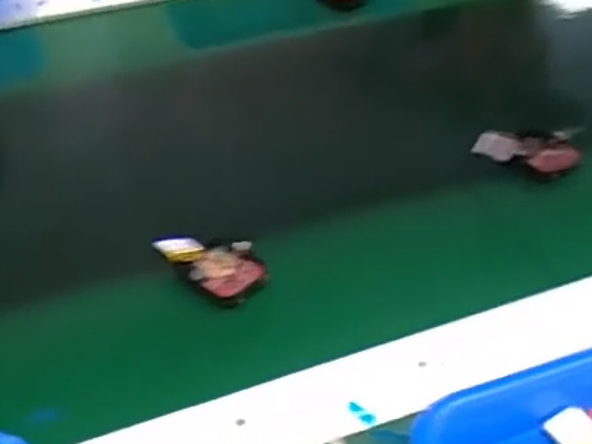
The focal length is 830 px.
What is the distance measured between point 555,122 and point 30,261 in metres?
0.983

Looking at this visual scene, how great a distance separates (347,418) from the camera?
39.6 centimetres

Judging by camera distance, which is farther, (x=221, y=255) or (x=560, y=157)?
(x=560, y=157)

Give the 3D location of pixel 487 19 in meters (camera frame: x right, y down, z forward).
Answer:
(0.247, -0.261, 1.085)

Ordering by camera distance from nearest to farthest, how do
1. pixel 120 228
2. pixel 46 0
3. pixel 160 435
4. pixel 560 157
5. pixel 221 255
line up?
pixel 160 435 < pixel 221 255 < pixel 560 157 < pixel 46 0 < pixel 120 228

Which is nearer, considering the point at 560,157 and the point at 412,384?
the point at 412,384

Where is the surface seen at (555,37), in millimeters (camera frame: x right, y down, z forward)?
(419, -298, 1366)

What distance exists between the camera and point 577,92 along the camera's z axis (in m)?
1.390

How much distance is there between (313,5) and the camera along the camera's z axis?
2.319ft

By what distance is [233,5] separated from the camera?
2.338 ft

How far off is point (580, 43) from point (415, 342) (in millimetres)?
1063

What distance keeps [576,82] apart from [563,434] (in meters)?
1.104

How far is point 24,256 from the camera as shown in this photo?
61.52 inches

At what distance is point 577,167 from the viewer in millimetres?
553

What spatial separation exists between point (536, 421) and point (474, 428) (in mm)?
39

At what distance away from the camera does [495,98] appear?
1132 mm

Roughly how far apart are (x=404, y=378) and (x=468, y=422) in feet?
0.156

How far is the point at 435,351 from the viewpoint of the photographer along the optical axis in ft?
1.398

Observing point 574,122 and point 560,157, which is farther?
point 574,122

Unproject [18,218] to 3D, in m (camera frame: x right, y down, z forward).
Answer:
(-0.522, -0.007, 1.528)

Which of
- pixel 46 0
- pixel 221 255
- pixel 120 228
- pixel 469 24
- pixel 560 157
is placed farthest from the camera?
pixel 120 228

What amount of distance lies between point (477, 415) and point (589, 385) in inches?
2.61

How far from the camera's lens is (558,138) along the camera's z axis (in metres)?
0.553
